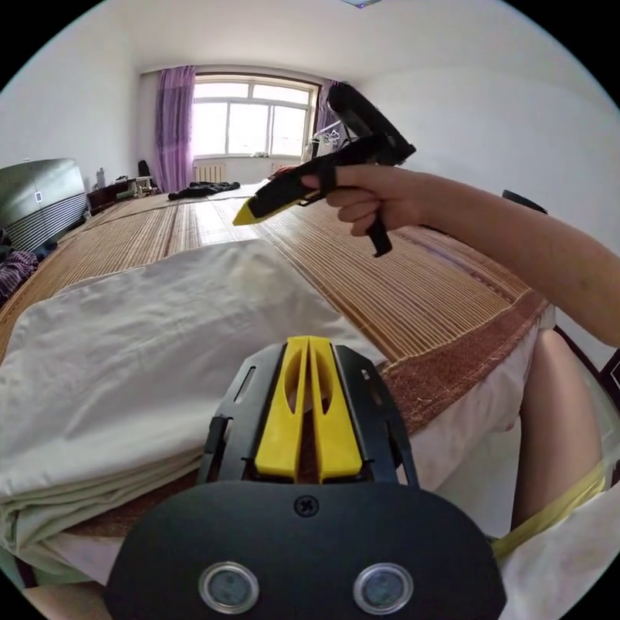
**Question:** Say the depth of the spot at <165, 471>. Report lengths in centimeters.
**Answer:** 10.7

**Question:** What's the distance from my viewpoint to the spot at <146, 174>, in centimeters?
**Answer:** 293.0

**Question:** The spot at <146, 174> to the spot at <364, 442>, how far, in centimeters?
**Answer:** 489.1

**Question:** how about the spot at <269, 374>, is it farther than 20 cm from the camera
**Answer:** No

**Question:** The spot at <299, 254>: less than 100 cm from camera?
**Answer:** Yes

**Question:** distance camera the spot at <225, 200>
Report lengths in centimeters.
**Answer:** 99.9

